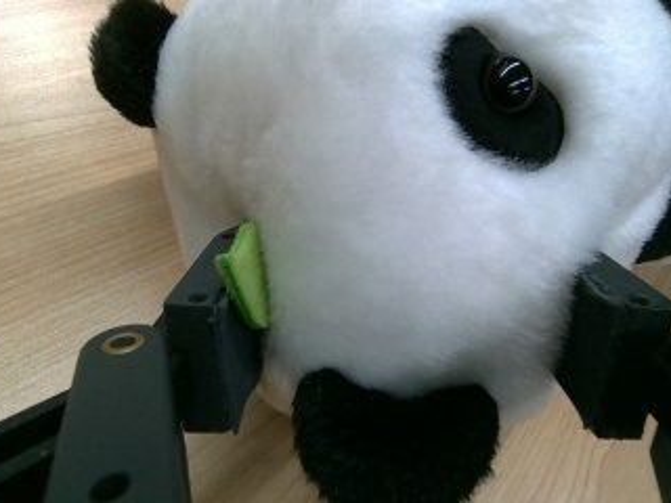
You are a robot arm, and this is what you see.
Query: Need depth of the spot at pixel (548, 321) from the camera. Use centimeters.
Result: About 7.9 centimeters.
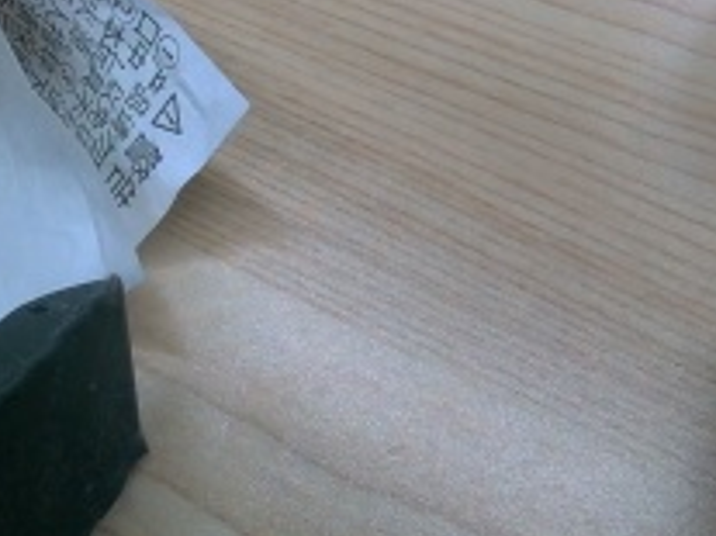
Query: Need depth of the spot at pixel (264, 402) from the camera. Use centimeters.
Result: About 10.1 centimeters.
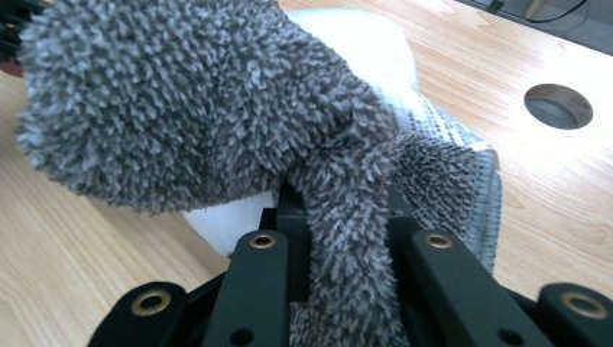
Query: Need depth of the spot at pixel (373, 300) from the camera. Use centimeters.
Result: About 7.0 centimeters.
